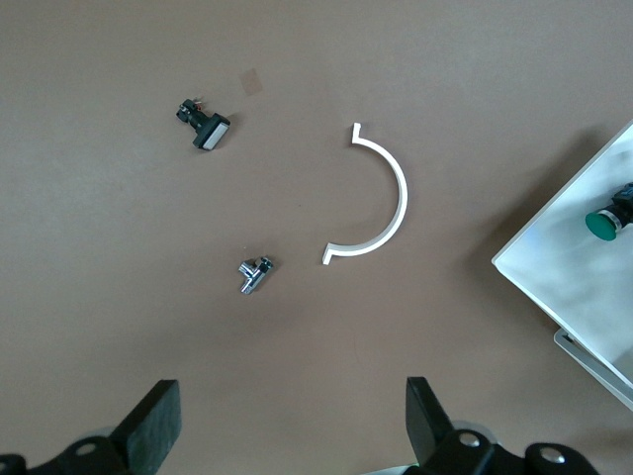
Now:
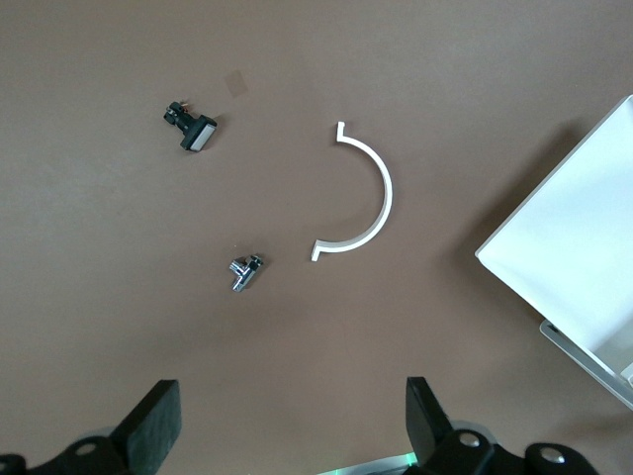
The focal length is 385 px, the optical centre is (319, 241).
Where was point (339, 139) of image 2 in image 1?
[355, 140]
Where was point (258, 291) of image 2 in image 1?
[267, 294]
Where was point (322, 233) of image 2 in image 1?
[335, 236]
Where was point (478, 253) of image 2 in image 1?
[494, 260]
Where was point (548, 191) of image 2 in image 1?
[568, 198]
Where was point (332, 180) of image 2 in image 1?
[346, 182]
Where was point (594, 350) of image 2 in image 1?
[612, 360]
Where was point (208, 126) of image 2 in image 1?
[221, 124]
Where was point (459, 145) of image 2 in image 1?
[476, 150]
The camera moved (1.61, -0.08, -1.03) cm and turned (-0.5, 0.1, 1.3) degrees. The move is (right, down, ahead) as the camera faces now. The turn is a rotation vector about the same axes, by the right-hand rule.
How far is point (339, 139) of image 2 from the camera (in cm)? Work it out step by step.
Same point in image 1: (355, 140)
Lens distortion: small
Without the rotation = (355, 140) rotated by (0.5, -0.1, -1.3) degrees = (352, 136)
Parallax in x = 352 - 339 = 13 px
Pixels from centre = 352 - 319 = 33 px
Depth = (focal length * move right - pixels from centre * move ahead) / parallax = (385 * 1.61 - 33 * (-1.03)) / 13 = (619.85 - (-33.99)) / 13 = 653.84 / 13 = 50.3 cm
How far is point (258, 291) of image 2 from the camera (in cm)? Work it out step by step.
Same point in image 1: (267, 294)
Lens distortion: small
Without the rotation = (267, 294) rotated by (0.5, -0.1, -1.3) degrees = (268, 292)
Parallax in x = 268 - 258 = 10 px
Pixels from centre = 268 - 319 = -51 px
Depth = (focal length * move right - pixels from centre * move ahead) / parallax = (385 * 1.61 - (-51) * (-1.03)) / 10 = (619.85 - 52.53) / 10 = 567.32 / 10 = 56.7 cm
